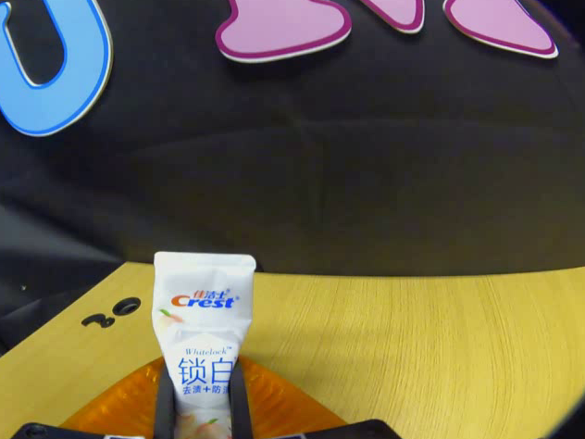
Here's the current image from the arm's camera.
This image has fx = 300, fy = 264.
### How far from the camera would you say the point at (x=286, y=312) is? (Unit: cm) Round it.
36 cm

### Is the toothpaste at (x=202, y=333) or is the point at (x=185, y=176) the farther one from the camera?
the point at (x=185, y=176)

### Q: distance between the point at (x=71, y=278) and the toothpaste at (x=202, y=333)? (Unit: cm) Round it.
62 cm

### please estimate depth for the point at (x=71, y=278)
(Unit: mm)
525 mm

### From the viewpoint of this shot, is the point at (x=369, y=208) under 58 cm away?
yes

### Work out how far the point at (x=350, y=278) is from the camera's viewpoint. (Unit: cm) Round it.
41 cm

